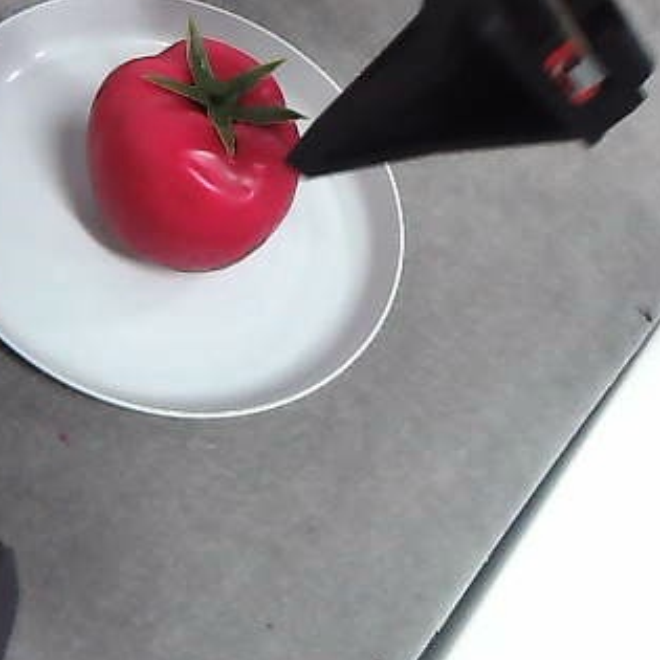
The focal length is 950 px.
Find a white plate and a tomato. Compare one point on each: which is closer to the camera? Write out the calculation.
White plate: pixel (233, 342), depth: about 37.1 cm
Tomato: pixel (191, 135), depth: about 32.5 cm
Compare the depths: 32.5 < 37.1
Closer to the camera: tomato
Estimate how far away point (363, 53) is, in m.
0.464
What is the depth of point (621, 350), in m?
0.451
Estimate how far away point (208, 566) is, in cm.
33.6
